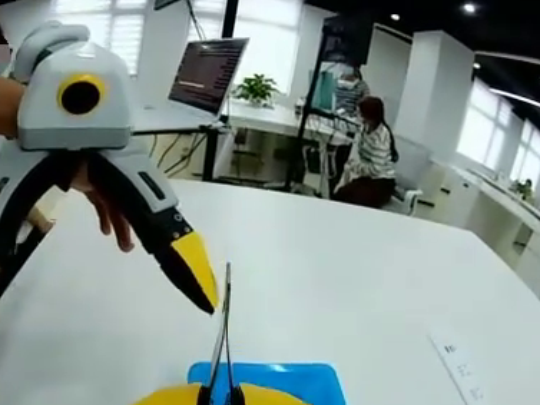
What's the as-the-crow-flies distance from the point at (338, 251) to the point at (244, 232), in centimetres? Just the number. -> 18
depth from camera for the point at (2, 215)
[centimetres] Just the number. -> 12
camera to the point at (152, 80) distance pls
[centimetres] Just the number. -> 378
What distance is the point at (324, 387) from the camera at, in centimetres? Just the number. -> 22
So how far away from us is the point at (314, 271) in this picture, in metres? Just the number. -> 0.46
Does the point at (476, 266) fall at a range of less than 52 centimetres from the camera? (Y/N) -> N.
